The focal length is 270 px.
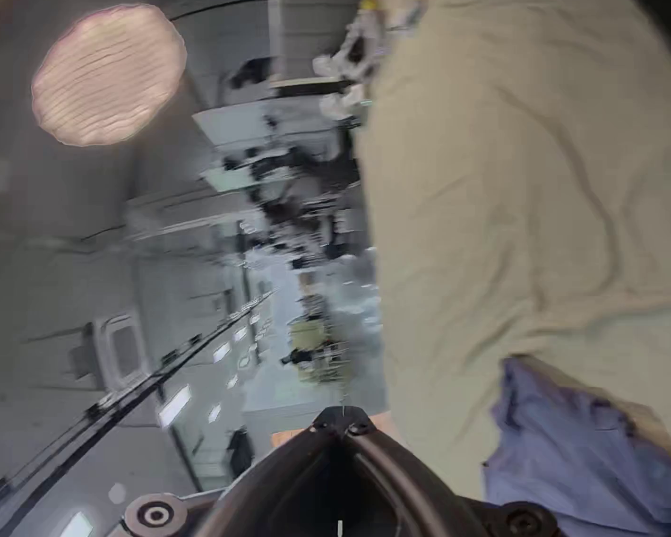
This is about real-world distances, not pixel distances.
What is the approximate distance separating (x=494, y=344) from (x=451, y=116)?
419 millimetres

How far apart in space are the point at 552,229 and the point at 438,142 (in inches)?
11.16

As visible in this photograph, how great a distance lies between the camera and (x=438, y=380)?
2.201 feet

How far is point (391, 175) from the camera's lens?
704mm

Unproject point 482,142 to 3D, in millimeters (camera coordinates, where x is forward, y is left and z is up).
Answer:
(349, -224, 203)

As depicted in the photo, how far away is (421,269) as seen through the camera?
0.660 meters

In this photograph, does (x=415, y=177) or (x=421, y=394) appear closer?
(x=415, y=177)

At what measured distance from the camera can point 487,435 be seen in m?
0.457

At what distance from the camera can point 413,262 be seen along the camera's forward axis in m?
0.700

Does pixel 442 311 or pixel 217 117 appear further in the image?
pixel 217 117

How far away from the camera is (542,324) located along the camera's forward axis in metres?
0.305

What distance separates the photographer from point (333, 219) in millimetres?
3783

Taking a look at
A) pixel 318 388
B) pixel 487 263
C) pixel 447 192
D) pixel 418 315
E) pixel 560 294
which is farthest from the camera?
pixel 318 388

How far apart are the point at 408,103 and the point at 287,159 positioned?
250.3cm

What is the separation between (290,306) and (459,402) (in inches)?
261.63

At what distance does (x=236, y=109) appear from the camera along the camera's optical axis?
248.5cm

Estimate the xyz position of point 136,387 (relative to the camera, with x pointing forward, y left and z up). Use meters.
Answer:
(2.664, 2.662, -1.478)

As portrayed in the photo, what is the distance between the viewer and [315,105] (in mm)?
2801

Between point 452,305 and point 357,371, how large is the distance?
15.086 feet

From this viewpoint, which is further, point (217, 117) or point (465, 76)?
point (217, 117)

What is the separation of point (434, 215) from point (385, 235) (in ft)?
1.041

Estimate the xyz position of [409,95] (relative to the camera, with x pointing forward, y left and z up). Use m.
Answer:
(0.496, -0.156, 0.382)

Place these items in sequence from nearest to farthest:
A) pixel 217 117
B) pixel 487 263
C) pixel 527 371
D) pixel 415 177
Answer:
pixel 527 371, pixel 487 263, pixel 415 177, pixel 217 117
